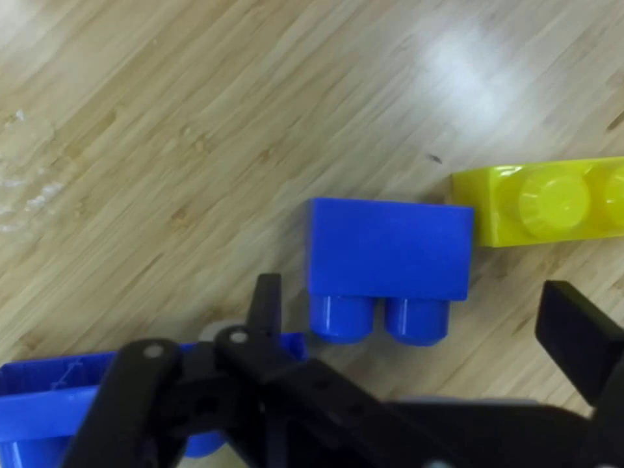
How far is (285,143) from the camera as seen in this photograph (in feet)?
0.683

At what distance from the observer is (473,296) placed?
0.221 metres

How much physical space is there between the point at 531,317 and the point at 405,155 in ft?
0.323

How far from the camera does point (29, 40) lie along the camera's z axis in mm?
196

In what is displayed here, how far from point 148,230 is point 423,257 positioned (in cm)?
11.5

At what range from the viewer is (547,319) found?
0.153m

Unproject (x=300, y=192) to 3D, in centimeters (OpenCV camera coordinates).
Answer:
(-0.5, -1.8, 21.0)

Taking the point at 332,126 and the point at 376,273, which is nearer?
the point at 376,273

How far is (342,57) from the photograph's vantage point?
0.684 ft

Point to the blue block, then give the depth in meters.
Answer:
[389,250], 0.183 meters

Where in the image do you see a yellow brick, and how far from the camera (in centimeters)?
(594, 198), 16.8 centimeters

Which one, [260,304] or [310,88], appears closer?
[260,304]

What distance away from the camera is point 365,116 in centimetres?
21.1

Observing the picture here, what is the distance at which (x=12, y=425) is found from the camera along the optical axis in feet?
0.555

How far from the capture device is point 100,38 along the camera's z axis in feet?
0.650

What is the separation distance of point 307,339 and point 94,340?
0.296 ft

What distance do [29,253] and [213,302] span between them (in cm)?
7.7

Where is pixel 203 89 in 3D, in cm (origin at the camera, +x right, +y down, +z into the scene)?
(-4.6, -6.1, 20.3)

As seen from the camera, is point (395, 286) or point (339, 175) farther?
point (339, 175)
